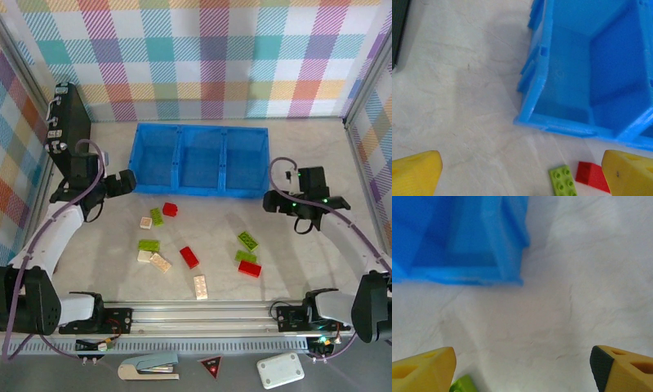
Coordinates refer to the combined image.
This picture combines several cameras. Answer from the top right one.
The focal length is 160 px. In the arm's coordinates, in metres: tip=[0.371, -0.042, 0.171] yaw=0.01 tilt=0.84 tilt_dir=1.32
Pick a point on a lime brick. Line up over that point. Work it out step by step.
Lime brick: pixel (563, 181)
Going straight down, the gripper lands at: (492, 157)
Offset right in the image ≈ 0.104 m
Offset up in the image ≈ -0.035 m
Image right, in the arm's axes = (cos(yaw), sin(yaw)) = (cos(0.01), sin(0.01)) = (1.000, 0.010)
Image up, in the arm's axes = (-sin(yaw), cos(yaw)) = (-0.010, 1.000)
Move = offset right × image right + offset up × image up = 0.104 × (1.000, 0.010) + (-0.035) × (-0.010, 1.000) = (0.104, -0.034) m
New position = tip + move = (0.371, -0.042) + (0.104, -0.034) = (0.475, -0.076) m
Distance to move = √(0.104² + (-0.034)²) = 0.109 m
Lined up before the move (within 0.02 m)? 0.109 ≥ 0.02, so no
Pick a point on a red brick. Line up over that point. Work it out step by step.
Red brick: pixel (591, 175)
Going straight down, the gripper lands at: (492, 157)
Offset right in the image ≈ 0.137 m
Offset up in the image ≈ -0.025 m
Image right, in the arm's axes = (cos(yaw), sin(yaw)) = (cos(0.01), sin(0.01)) = (1.000, 0.010)
Image up, in the arm's axes = (-sin(yaw), cos(yaw)) = (-0.010, 1.000)
Move = offset right × image right + offset up × image up = 0.137 × (1.000, 0.010) + (-0.025) × (-0.010, 1.000) = (0.137, -0.024) m
New position = tip + move = (0.371, -0.042) + (0.137, -0.024) = (0.508, -0.066) m
Distance to move = √(0.137² + (-0.024)²) = 0.139 m
Lined up before the move (within 0.02 m)? 0.139 ≥ 0.02, so no
